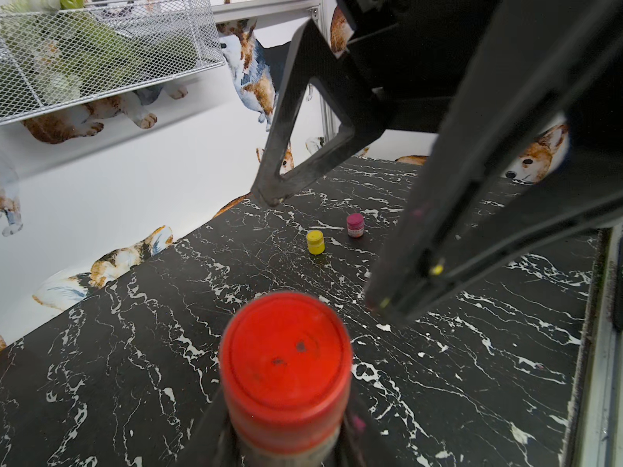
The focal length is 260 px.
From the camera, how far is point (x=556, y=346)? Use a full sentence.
In camera coordinates, point (x=556, y=346) has a depth of 13.6 inches.

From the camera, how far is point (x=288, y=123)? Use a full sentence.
In camera coordinates, point (x=288, y=123) has a depth of 5.0 inches.

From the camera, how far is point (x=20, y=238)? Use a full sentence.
In camera coordinates, point (x=20, y=238) has a depth of 17.3 inches.

